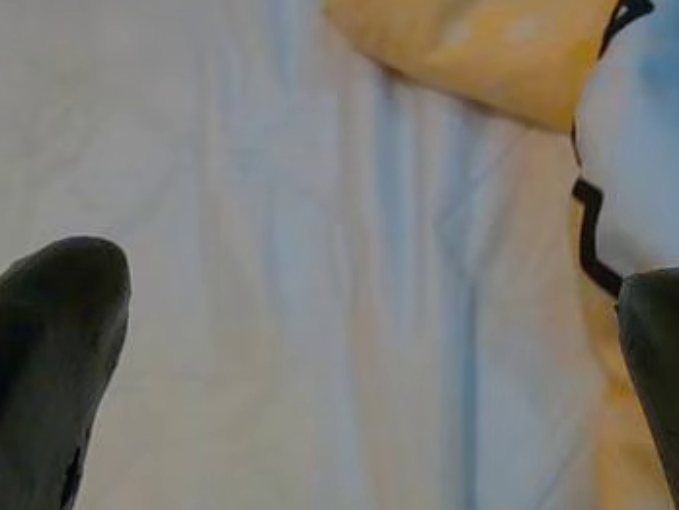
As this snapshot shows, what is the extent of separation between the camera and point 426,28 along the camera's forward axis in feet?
0.998

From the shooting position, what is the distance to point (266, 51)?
36.4 centimetres

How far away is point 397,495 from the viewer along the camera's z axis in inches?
9.72

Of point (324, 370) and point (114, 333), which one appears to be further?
point (324, 370)

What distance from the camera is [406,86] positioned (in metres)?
0.313

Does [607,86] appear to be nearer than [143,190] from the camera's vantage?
Yes

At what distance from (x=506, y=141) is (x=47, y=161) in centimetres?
24.2

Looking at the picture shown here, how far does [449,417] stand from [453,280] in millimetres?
45

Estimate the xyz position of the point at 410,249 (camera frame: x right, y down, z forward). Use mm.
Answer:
(25, -2, 279)

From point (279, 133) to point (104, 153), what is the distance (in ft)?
0.337

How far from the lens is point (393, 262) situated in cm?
27.9

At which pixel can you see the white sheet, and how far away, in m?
(73, 57), 0.439 m

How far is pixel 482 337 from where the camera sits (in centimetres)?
25.2

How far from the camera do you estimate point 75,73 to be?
42.9 cm

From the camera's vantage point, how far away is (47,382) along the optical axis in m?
0.075

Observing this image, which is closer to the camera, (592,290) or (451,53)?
(592,290)

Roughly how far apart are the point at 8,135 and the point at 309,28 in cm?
18.6

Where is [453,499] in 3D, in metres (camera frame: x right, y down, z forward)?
(0.033, 0.071, 0.240)
